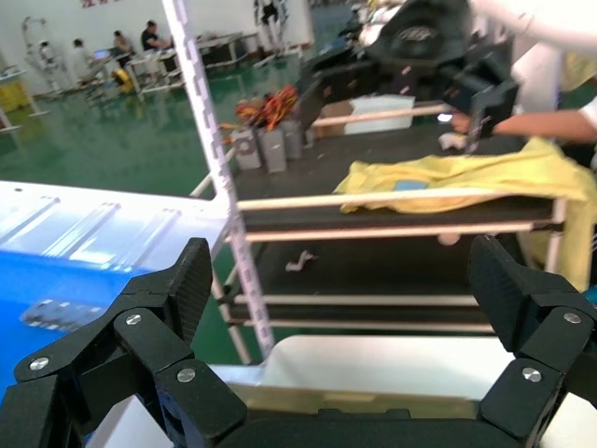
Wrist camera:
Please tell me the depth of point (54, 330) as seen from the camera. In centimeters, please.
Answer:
It's roughly 48cm from the lens.
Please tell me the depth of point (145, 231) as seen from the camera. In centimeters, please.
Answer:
It's roughly 65cm from the lens.
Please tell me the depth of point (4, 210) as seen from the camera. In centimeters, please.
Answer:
It's roughly 71cm from the lens.
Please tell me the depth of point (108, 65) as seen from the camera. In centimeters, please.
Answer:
It's roughly 710cm from the lens.
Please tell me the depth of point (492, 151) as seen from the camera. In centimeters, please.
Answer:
It's roughly 127cm from the lens.
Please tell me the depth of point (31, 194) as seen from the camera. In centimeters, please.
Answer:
It's roughly 75cm from the lens.
